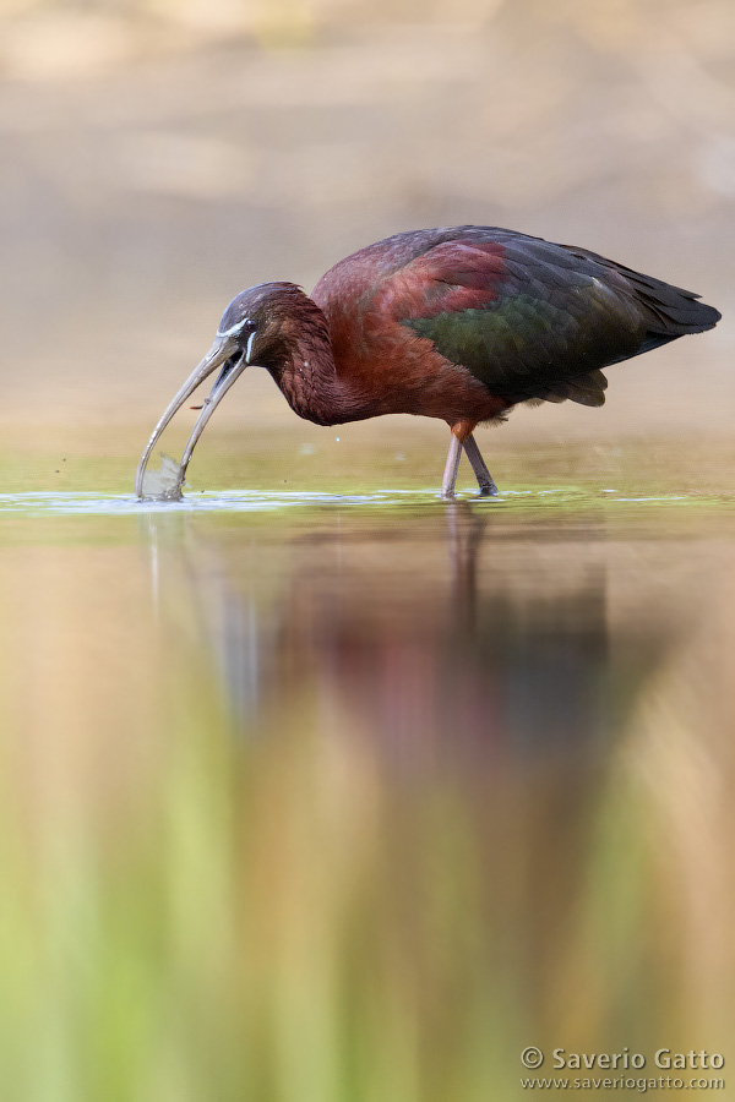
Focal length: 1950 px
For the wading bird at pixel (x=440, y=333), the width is 0.18 metres.
